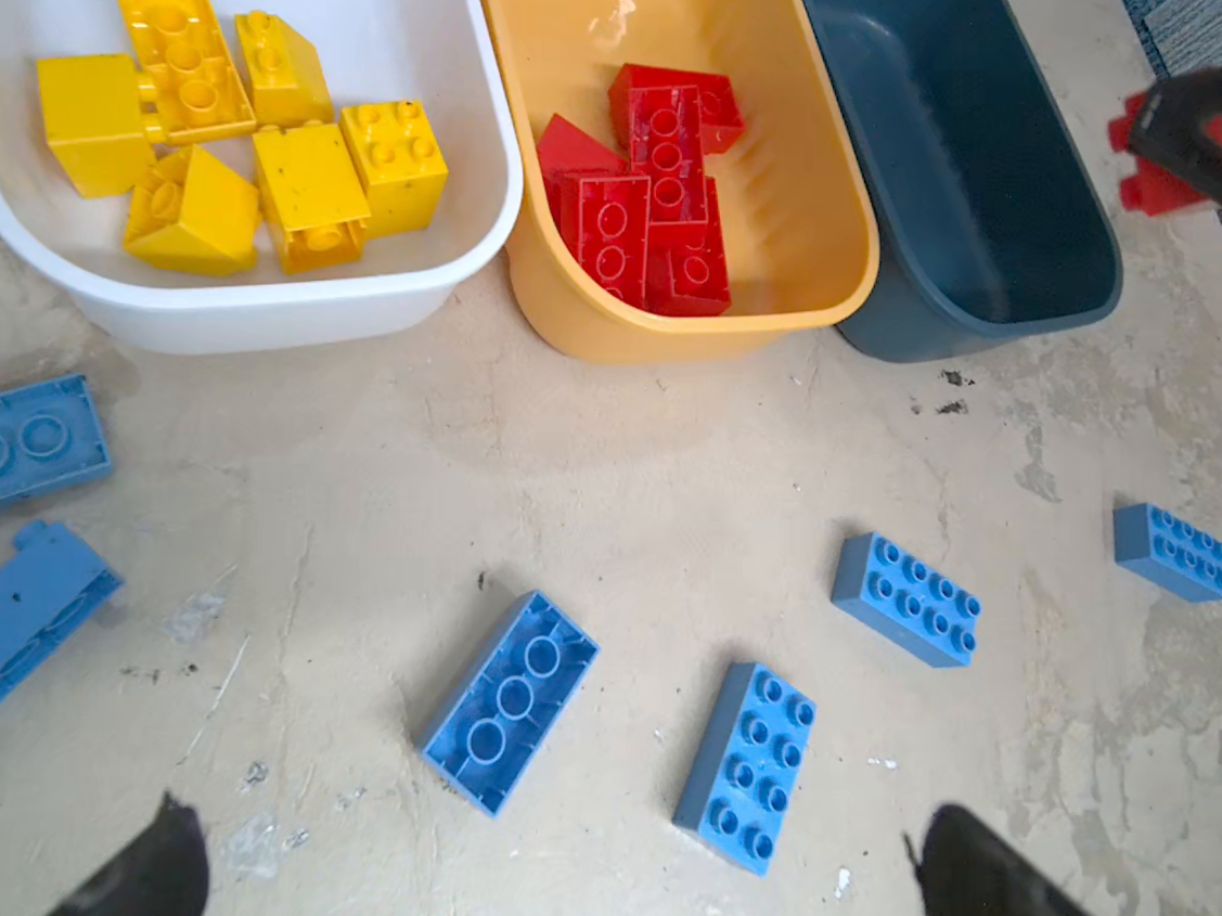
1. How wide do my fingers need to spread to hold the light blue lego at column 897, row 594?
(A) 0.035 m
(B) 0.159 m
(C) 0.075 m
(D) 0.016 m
(A)
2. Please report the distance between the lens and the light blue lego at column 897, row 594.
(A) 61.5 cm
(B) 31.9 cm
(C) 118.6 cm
(B)
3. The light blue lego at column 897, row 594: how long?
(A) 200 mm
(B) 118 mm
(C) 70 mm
(C)
